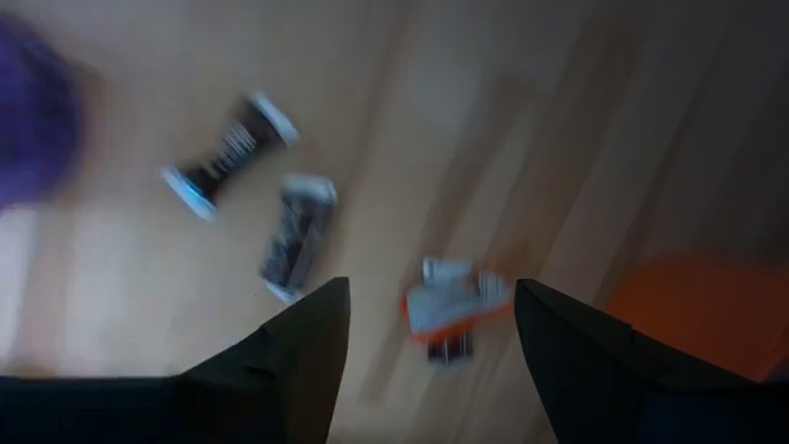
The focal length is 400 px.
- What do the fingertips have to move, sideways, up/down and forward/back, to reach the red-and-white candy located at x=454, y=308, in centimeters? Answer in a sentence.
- Relative to the jaws and in their own frame, the red-and-white candy located at x=454, y=308 is 2.4 cm right, 7.6 cm down and 11.6 cm forward.
